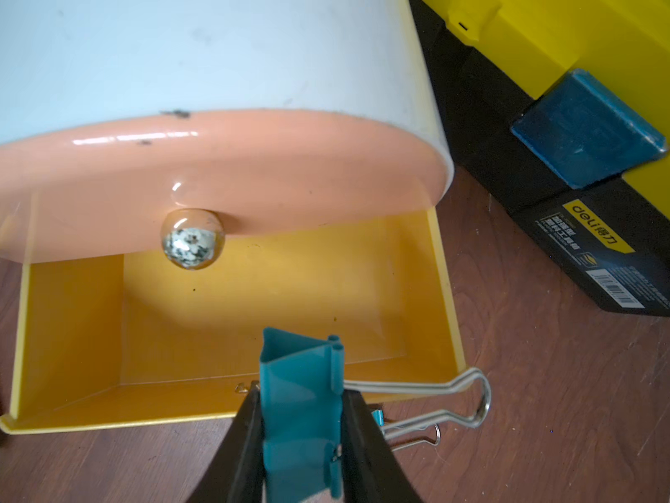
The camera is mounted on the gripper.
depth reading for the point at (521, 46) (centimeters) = 18.6
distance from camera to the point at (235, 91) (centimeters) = 5.9
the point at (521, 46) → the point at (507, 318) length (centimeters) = 23.9
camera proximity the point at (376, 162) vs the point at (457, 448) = point at (376, 162)
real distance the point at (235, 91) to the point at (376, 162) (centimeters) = 4.2
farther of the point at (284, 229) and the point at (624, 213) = point at (624, 213)
